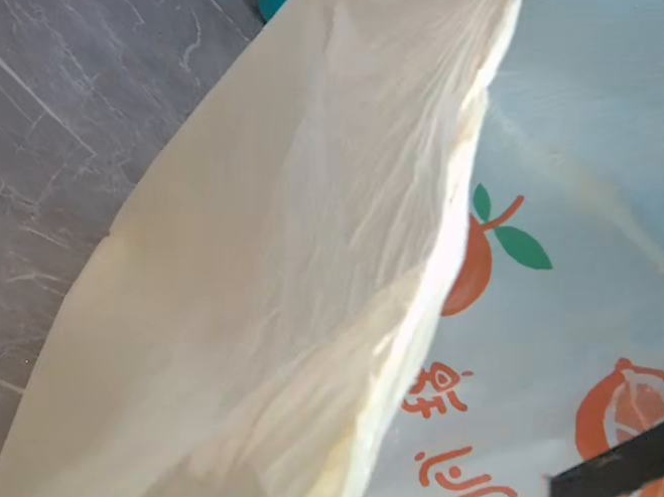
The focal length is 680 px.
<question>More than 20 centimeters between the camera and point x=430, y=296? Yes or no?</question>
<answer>no</answer>
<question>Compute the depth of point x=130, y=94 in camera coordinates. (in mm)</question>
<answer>about 364 millimeters</answer>
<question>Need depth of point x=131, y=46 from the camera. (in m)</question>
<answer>about 0.370 meters</answer>
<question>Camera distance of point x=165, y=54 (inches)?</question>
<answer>about 15.1 inches</answer>
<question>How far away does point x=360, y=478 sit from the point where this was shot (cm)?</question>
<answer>about 9.2 centimeters</answer>
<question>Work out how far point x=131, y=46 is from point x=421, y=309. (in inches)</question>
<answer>about 12.5 inches</answer>
